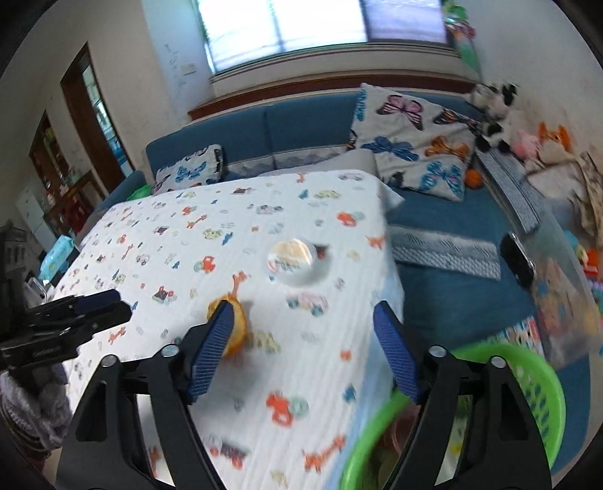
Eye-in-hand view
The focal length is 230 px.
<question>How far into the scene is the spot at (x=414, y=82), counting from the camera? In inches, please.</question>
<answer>38.9 inches</answer>
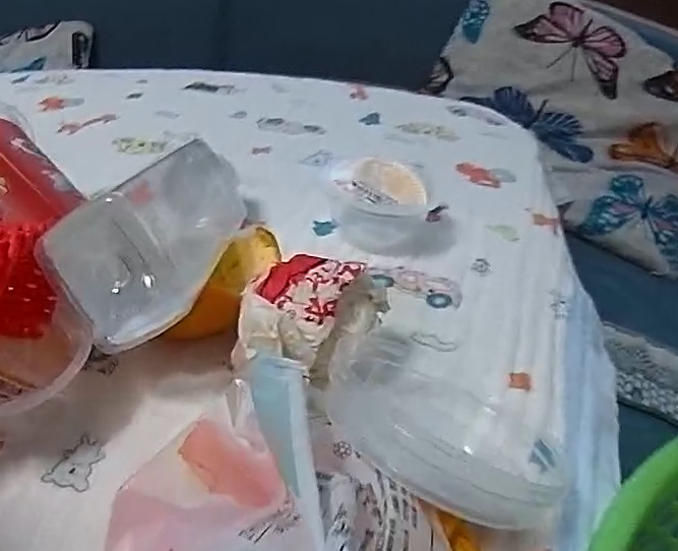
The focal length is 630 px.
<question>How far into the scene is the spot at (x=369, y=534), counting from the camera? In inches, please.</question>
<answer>5.7 inches</answer>
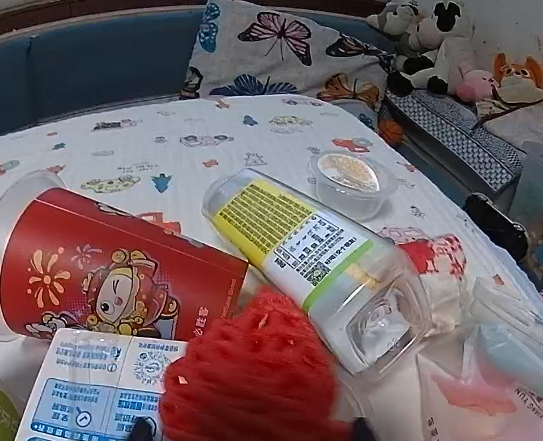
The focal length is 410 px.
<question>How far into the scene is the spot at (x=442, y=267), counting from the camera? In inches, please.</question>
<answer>8.0 inches</answer>
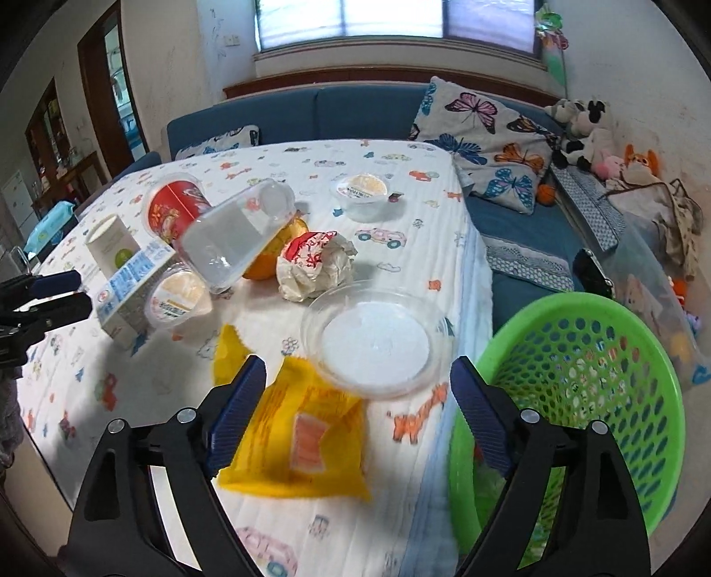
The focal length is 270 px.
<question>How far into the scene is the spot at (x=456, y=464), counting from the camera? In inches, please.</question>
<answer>4.9 inches</answer>
